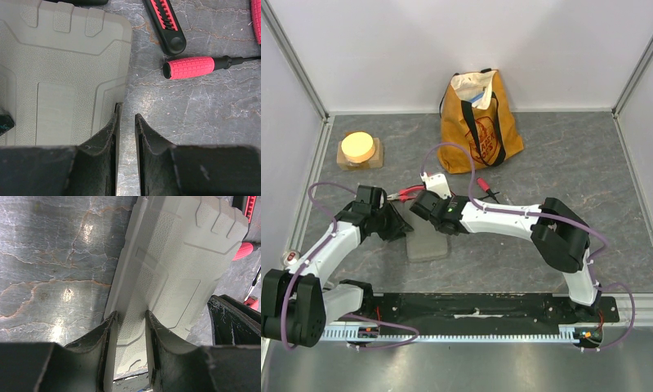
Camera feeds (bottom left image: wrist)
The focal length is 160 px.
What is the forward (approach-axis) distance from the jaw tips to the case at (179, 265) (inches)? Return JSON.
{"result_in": 0.8}
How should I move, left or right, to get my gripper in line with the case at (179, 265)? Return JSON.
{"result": "right"}
